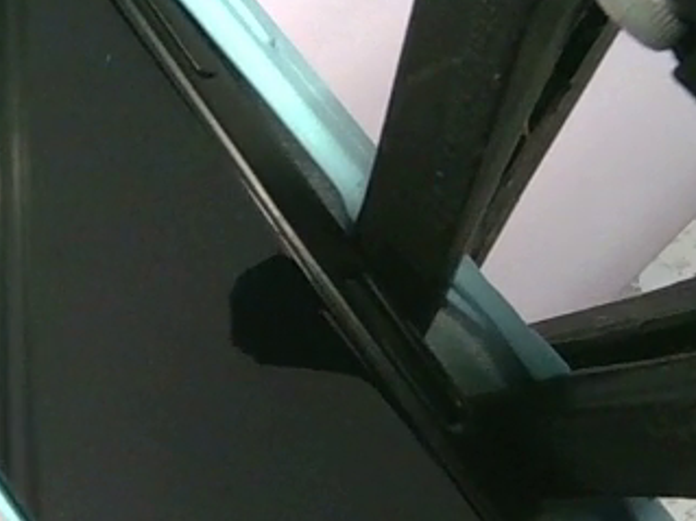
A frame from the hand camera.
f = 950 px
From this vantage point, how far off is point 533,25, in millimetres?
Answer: 73
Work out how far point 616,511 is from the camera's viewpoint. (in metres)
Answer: 0.10
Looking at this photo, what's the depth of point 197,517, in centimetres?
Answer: 11
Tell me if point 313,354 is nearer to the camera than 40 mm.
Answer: no
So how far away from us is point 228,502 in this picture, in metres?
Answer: 0.11
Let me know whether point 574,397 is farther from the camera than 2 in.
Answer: yes
